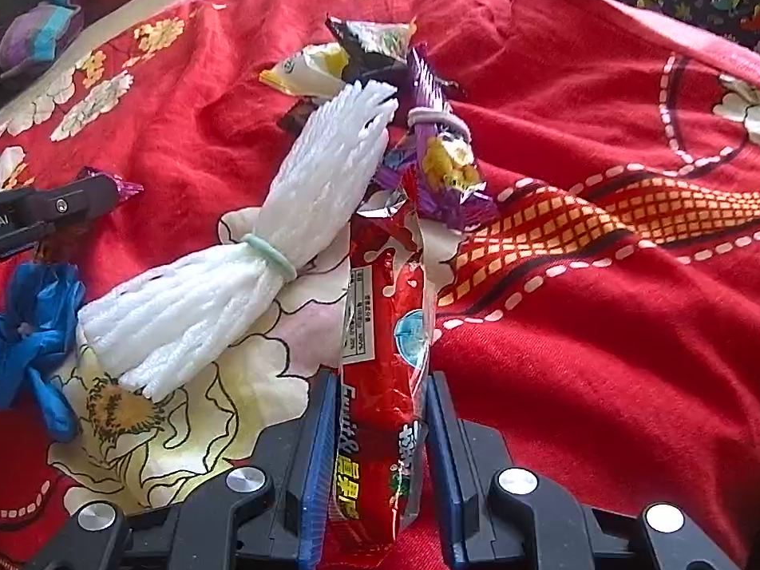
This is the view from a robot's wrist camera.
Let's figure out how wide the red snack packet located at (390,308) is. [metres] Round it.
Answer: 0.02 metres.
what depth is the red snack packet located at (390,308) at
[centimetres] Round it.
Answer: 12 centimetres.
